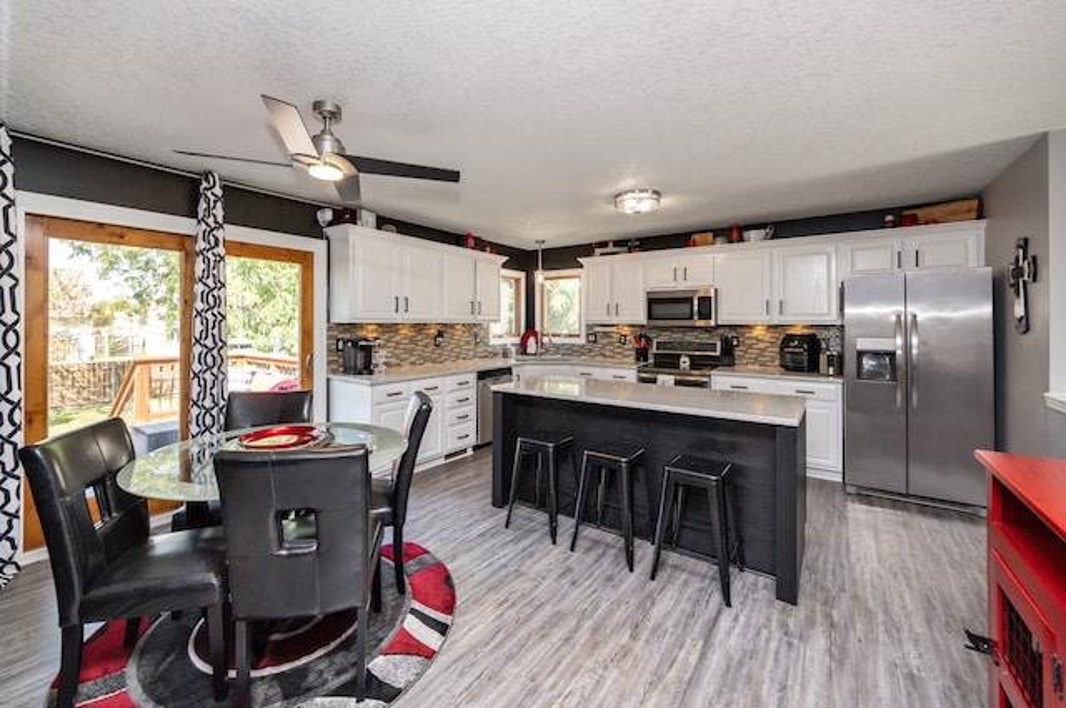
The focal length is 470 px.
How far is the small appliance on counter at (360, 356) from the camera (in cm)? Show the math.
Opposite edges: (358, 337), (358, 374)
Actual size ~ 34.8 cm
Size in pixels = 374 - 337 = 37 px
Distance = focal length * actual size / size in pixels = 470 * 34.8 / 37 = 442.1 cm
